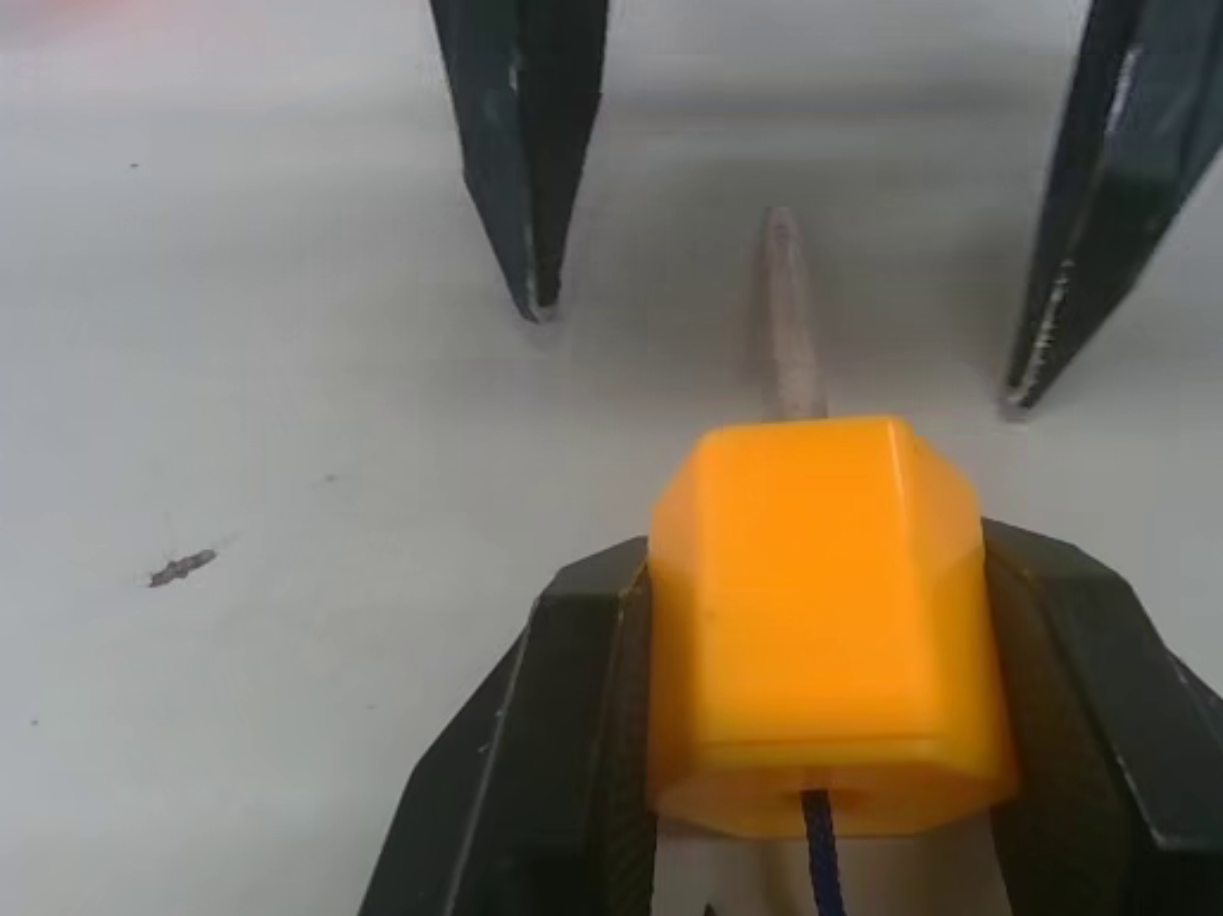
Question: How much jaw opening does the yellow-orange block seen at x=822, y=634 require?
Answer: 2.9 centimetres

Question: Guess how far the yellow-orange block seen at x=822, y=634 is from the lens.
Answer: 7.3 centimetres

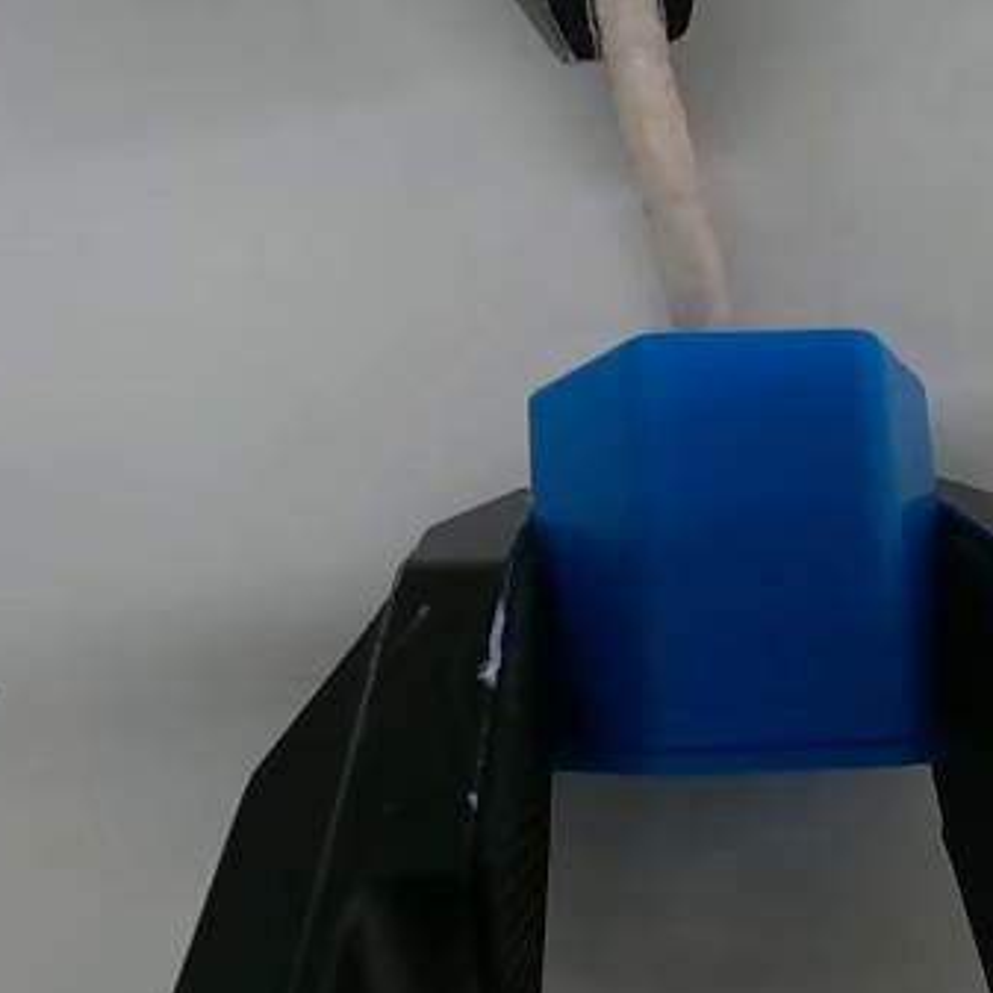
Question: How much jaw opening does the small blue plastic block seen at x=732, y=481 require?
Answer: 2.7 centimetres

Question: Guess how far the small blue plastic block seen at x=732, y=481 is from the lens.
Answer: 7.7 centimetres

